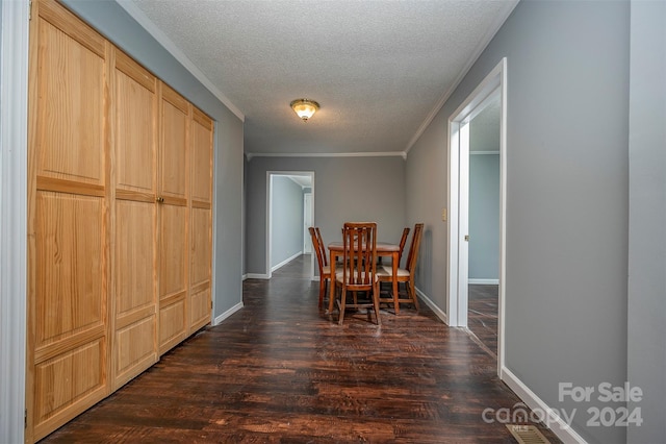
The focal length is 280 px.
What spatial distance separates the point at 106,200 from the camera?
1.56m

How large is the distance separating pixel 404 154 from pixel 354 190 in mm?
1106

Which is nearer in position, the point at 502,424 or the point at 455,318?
the point at 502,424

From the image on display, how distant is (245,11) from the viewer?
171 cm

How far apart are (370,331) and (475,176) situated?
3588 millimetres

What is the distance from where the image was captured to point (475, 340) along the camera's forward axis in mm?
2422

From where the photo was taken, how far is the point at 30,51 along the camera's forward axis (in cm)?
117

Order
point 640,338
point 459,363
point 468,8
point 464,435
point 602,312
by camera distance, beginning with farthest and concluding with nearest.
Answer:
point 459,363 > point 468,8 > point 464,435 > point 602,312 > point 640,338

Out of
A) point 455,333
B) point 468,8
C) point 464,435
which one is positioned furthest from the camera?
point 455,333

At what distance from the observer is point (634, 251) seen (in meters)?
0.91

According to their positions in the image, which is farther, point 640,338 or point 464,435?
point 464,435

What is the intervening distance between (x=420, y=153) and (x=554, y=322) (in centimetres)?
302

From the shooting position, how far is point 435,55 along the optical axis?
7.04 ft

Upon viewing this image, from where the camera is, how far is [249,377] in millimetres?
1800

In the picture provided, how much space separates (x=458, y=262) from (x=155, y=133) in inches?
108

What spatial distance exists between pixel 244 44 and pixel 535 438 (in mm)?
2858

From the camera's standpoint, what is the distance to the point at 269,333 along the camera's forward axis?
256 cm

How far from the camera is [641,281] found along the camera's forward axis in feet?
2.90

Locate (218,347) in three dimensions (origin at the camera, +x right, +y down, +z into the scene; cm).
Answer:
(-92, 101, 226)

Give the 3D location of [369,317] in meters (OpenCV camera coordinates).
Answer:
(0.40, 1.04, 3.06)

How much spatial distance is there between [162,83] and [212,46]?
0.45 meters

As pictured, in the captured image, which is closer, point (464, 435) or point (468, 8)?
point (464, 435)

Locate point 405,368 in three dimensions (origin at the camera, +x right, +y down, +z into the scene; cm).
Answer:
(50, 101, 193)
